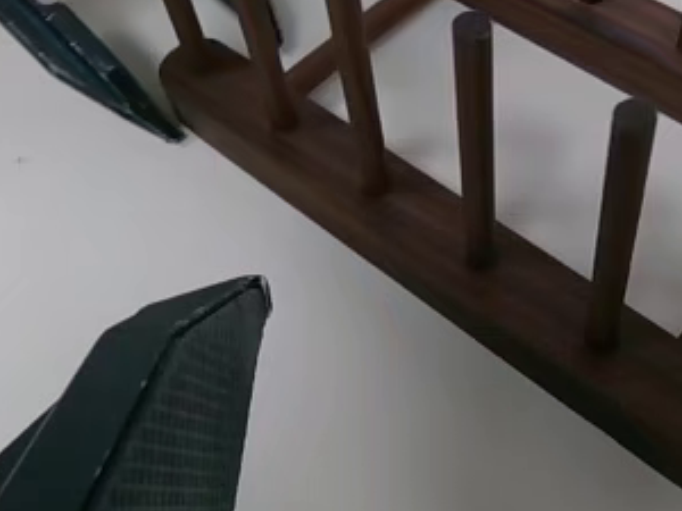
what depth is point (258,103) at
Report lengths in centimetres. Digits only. 25.6
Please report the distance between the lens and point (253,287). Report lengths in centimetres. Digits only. 10.3
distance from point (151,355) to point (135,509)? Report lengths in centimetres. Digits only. 1.4
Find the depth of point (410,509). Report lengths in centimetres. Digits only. 19.7
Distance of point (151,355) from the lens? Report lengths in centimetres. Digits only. 8.1
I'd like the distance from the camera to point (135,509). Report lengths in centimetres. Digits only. 7.2
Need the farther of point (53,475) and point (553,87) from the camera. point (553,87)
